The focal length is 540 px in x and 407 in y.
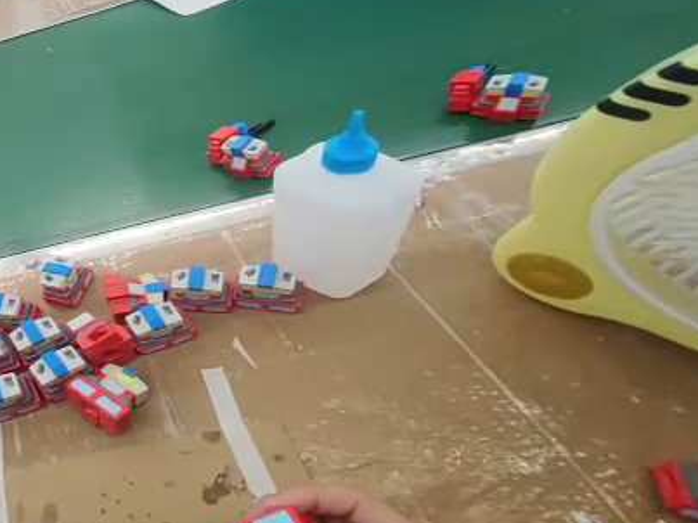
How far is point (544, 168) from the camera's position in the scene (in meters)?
0.398

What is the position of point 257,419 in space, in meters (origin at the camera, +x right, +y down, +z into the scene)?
(-0.057, 0.141, 0.408)

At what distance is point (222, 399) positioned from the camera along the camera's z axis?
1.348 ft

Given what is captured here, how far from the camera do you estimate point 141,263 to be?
46.6 cm

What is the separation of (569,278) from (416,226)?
0.107 metres

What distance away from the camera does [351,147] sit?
329mm

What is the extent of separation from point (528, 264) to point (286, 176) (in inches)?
6.93

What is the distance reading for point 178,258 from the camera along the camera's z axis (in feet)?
1.571

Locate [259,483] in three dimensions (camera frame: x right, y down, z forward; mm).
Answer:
(-52, 183, 383)

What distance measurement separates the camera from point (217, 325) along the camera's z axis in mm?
447

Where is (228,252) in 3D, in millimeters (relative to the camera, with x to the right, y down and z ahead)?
(-90, -8, 494)

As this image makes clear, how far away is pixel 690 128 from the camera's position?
341 mm

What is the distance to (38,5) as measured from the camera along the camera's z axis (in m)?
0.800

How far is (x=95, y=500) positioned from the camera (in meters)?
0.351
